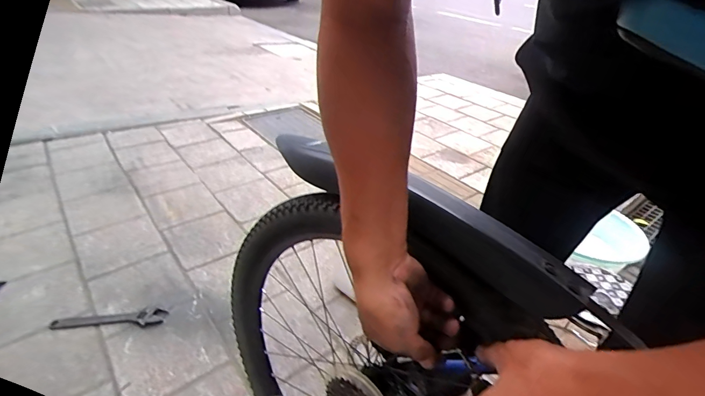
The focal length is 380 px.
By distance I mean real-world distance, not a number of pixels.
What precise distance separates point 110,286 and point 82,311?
9.0 cm

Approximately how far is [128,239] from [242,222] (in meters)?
0.368

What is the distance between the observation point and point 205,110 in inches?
86.94

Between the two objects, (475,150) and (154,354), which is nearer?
(154,354)

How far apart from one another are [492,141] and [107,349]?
203.7 centimetres

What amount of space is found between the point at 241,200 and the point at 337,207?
1100mm

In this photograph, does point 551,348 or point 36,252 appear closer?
point 551,348

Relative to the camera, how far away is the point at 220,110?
2.284 m

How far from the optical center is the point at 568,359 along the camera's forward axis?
0.267 metres

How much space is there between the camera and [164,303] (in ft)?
3.488

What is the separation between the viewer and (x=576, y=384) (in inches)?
9.87

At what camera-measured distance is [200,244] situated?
1300 mm

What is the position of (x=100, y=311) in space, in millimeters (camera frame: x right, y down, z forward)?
(-679, 305, 1033)

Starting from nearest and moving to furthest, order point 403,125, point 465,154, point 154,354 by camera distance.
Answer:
point 403,125 → point 154,354 → point 465,154

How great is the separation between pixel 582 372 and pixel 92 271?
128.5cm

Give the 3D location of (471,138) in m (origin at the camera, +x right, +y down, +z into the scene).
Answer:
(0.682, -0.340, 2.194)

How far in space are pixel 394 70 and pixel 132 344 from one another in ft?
3.247

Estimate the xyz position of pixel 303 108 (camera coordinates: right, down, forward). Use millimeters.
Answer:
(-286, -518, 2231)

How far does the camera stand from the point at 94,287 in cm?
109.1

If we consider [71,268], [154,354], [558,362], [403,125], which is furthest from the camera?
[71,268]

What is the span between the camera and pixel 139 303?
1050 millimetres

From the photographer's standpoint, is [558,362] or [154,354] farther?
[154,354]

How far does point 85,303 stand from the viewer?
1046mm
